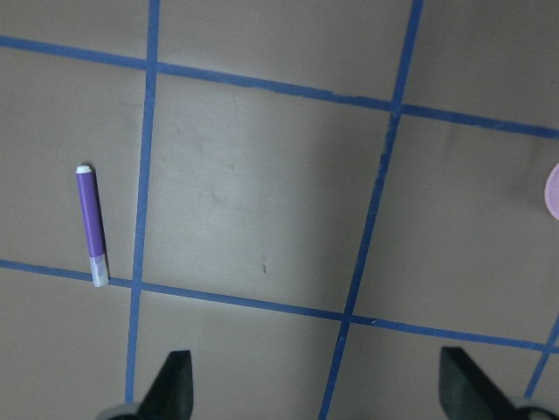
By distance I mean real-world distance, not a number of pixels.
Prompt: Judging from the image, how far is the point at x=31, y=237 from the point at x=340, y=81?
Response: My estimate is 14.5 in.

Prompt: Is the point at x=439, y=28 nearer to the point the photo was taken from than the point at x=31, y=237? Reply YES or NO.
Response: YES.

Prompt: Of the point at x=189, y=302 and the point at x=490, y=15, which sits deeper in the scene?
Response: It's the point at x=189, y=302.

